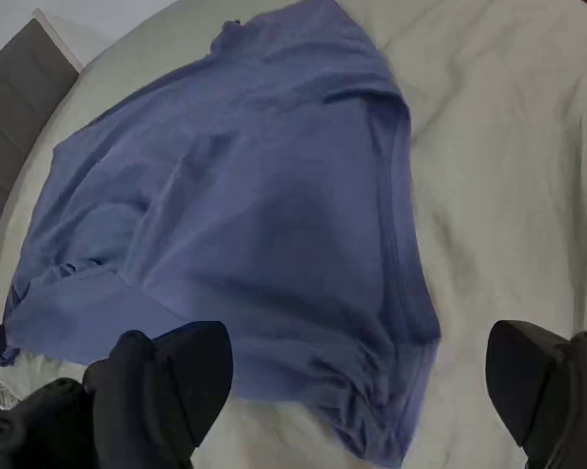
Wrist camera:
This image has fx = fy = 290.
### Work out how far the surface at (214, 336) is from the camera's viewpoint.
Approximately 10.5 centimetres.

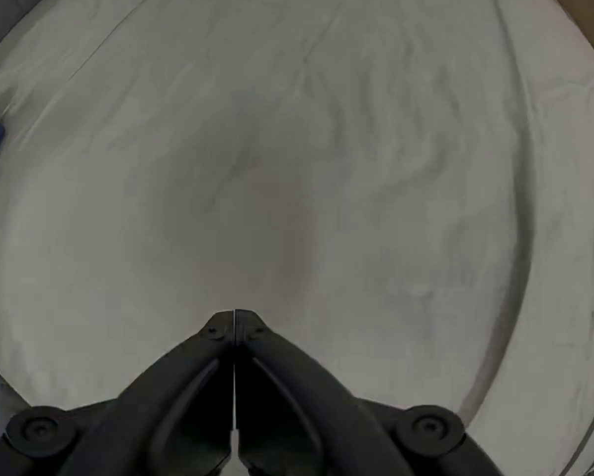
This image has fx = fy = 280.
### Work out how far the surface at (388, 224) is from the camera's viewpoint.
Approximately 17.4 centimetres.

